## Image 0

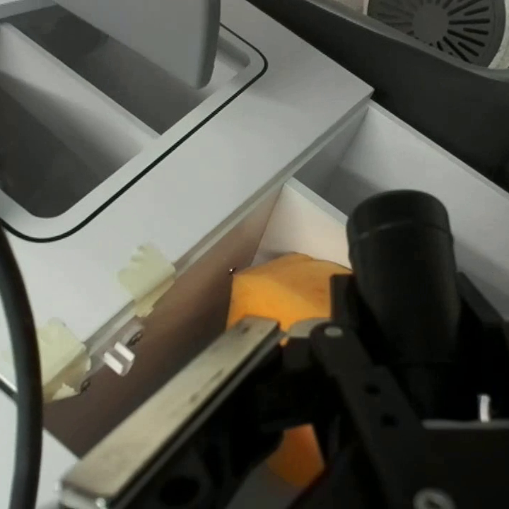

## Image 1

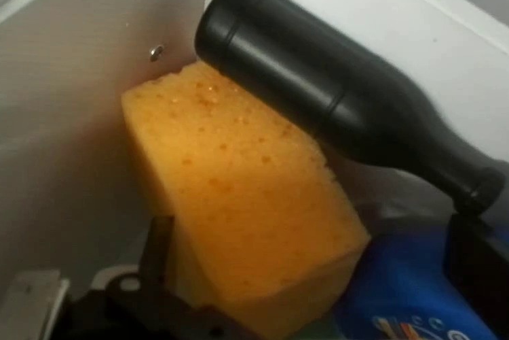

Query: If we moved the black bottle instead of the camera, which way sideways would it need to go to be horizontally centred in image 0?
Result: Left.
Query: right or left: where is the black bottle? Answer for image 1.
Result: Right.
